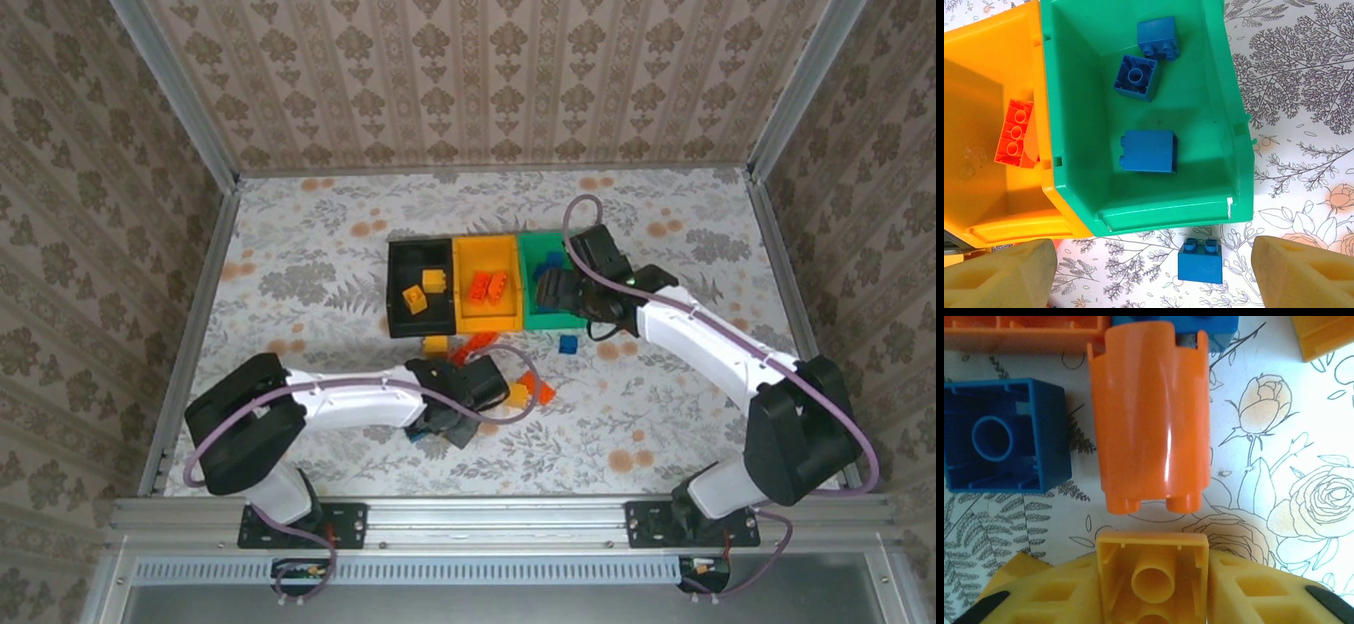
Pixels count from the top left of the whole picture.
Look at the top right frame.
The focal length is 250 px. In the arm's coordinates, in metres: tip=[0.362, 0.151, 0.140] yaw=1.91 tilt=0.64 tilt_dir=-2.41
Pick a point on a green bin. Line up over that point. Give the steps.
Green bin: at (1165, 208)
Spot straight below the gripper: (1187, 221)
Offset right in the picture: about -0.013 m
Offset up in the picture: about 0.010 m
Picture right, in the arm's axes = (cos(yaw), sin(yaw)) = (cos(1.91), sin(1.91)) = (-0.333, 0.943)
Picture up, in the arm's axes = (-sin(yaw), cos(yaw)) = (-0.943, -0.333)
Move = offset right * picture right + offset up * picture up = -0.013 * (-0.333, 0.943) + 0.010 * (-0.943, -0.333) = (-0.005, -0.016) m
Target = tip + move = (0.362, 0.151) + (-0.005, -0.016) = (0.357, 0.135) m
Length of the move = sqrt((-0.005)^2 + (-0.016)^2) = 0.017 m
Lined up to begin with (within 0.02 m)? 0.017 < 0.02, so yes
